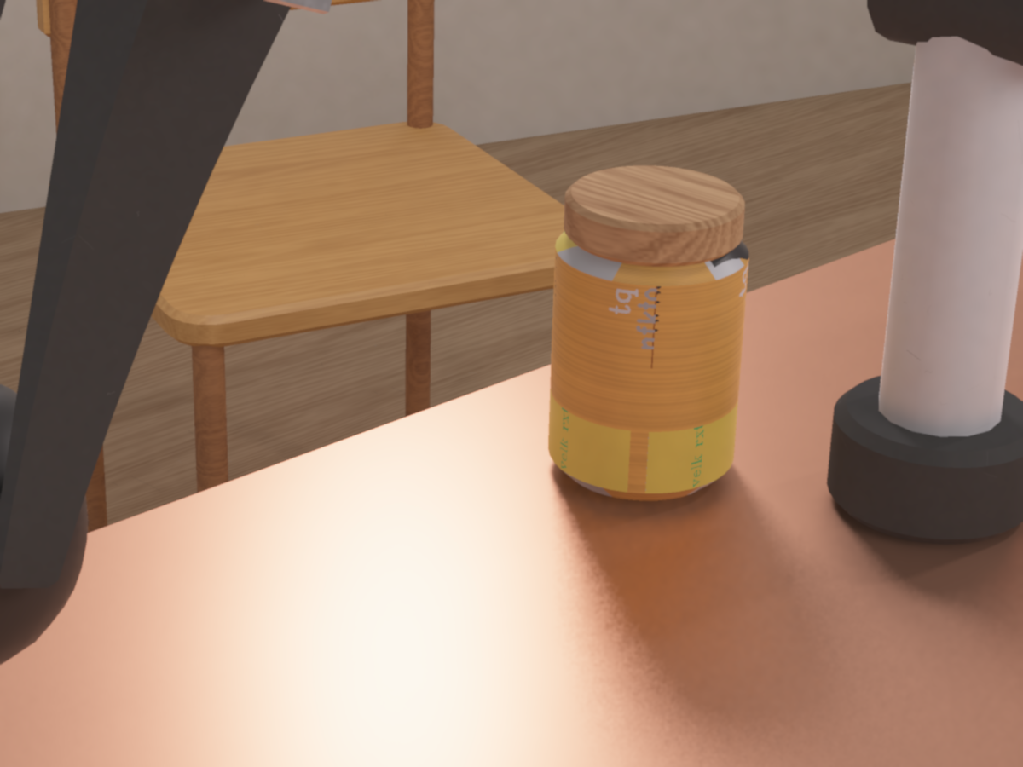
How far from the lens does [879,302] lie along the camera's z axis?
946 millimetres

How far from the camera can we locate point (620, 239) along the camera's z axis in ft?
2.422

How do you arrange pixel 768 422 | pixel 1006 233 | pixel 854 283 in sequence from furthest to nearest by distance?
pixel 854 283
pixel 768 422
pixel 1006 233

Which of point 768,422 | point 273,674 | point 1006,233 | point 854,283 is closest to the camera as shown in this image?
point 273,674

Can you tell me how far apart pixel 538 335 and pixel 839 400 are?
2.252 m

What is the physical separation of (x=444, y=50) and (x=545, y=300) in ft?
2.198

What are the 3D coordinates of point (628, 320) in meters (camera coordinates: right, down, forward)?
(0.039, -0.021, 0.746)

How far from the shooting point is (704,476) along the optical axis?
77.7cm

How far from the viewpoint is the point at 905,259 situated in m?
0.738

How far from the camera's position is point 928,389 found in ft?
2.452

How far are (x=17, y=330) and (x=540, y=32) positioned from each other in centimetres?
112.0

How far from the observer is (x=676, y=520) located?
0.768m

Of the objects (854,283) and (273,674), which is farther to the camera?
(854,283)

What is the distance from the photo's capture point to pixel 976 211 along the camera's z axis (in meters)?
0.719

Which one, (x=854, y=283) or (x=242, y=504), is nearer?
(x=242, y=504)

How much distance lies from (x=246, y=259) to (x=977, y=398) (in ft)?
4.424

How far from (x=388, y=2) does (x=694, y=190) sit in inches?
112.44

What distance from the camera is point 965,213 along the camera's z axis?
2.358ft

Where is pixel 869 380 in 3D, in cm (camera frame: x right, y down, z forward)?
(12.6, -0.1, 79.2)

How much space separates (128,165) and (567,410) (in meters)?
0.441

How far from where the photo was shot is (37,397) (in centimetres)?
35.2

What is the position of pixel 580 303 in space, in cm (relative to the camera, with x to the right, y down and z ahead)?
(2.3, -2.7, 75.4)

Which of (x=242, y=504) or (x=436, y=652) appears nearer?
(x=436, y=652)
